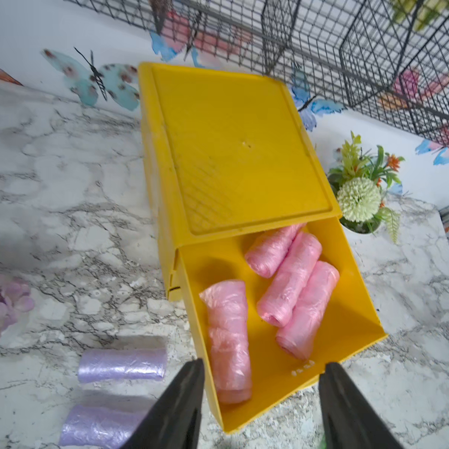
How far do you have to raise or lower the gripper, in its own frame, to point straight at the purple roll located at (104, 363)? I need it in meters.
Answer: 0.194 m down
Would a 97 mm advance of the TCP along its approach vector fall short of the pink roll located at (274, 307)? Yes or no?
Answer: yes
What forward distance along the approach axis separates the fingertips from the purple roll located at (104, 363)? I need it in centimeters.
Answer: approx. 14.6 cm
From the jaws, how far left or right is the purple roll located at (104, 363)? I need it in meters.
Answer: 0.193 m to the left
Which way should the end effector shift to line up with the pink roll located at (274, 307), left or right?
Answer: right
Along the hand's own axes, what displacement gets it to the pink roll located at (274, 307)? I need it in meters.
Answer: 0.015 m to the right / 0.093 m down / 0.130 m forward
